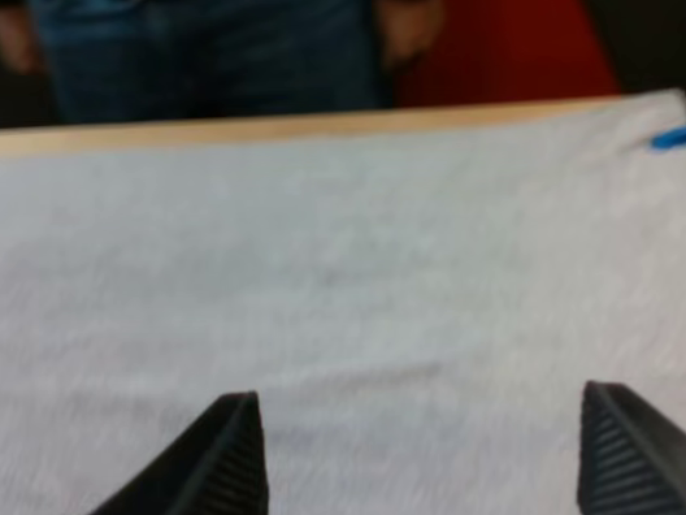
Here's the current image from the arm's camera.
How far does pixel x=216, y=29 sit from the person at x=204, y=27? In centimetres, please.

approx. 1.2 cm

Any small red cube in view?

no

